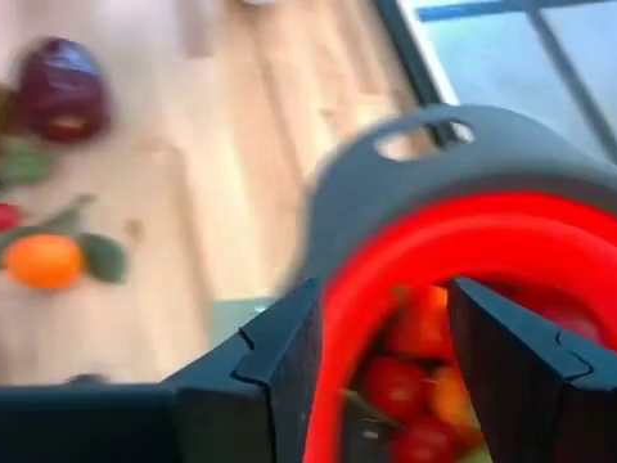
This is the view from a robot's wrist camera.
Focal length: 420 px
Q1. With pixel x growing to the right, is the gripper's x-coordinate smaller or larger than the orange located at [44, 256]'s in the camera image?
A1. larger

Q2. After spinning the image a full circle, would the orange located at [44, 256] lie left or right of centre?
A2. left

